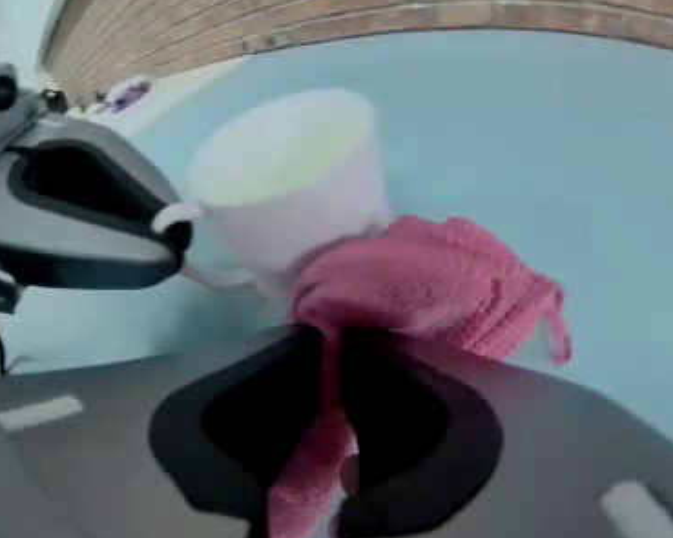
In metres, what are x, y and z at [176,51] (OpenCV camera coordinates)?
(-0.625, -0.778, 0.733)

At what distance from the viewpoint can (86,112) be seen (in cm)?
91.7

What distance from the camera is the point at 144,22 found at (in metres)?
0.662

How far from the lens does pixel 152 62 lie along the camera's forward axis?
84.5 centimetres

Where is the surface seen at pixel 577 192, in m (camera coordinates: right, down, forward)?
(0.162, -0.041, 0.145)

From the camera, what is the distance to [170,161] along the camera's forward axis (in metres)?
0.320

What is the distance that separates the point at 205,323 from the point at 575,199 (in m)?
0.251

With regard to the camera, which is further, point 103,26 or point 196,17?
point 103,26

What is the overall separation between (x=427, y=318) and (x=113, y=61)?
188.7cm

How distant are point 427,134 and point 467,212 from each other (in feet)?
0.322

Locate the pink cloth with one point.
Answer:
[436,283]

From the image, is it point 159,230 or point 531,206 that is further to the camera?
point 531,206

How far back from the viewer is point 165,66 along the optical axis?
82.6cm

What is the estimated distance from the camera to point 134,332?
182mm

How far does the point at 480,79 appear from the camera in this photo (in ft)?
0.810

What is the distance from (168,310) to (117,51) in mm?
1639

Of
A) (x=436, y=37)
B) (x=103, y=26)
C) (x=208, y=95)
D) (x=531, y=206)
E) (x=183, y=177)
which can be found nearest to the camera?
(x=531, y=206)

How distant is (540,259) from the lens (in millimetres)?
134
